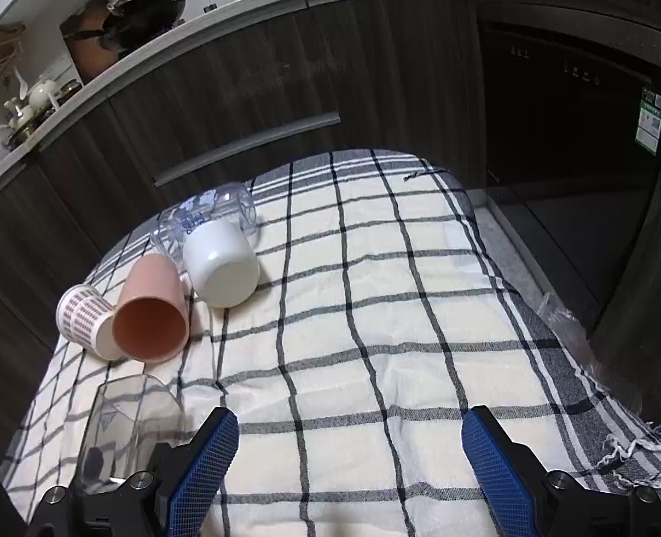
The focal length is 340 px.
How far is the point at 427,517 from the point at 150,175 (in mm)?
1075

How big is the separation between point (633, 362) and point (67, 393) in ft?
2.710

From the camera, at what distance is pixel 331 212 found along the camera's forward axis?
378 mm

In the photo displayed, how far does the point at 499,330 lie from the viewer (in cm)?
21.6

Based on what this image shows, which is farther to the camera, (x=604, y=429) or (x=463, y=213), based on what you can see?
(x=463, y=213)

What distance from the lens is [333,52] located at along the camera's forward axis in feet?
2.396

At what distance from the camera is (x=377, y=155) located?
0.463 metres

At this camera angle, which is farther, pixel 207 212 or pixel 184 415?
pixel 207 212

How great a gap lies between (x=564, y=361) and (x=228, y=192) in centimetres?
34.3

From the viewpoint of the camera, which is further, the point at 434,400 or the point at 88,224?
the point at 88,224

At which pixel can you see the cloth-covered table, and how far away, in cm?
[400,328], 23.9 cm

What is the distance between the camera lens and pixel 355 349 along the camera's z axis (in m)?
0.237

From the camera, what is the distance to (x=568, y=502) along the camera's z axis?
5.0cm

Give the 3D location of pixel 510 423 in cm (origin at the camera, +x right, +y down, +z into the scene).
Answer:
(10.8, 9.0, 16.5)

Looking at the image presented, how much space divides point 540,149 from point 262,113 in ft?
2.244

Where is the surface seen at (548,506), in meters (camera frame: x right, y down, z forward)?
(0.053, 0.055, 0.053)

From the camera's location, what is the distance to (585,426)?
14.2cm

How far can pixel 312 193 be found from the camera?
0.421 m
